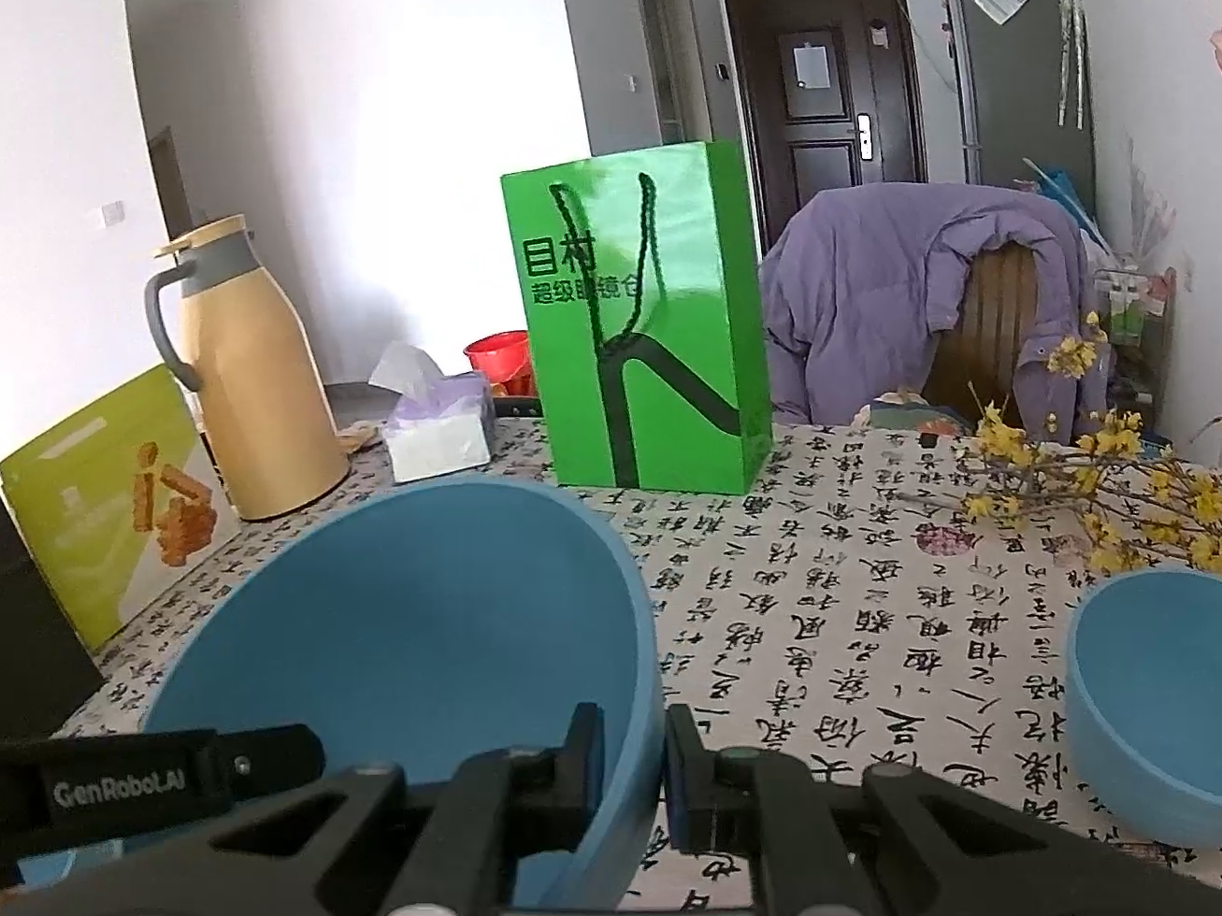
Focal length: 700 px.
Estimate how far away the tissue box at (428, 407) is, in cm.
73.4
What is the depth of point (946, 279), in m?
0.99
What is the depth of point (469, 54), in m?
2.42
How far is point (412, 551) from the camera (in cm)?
18.9
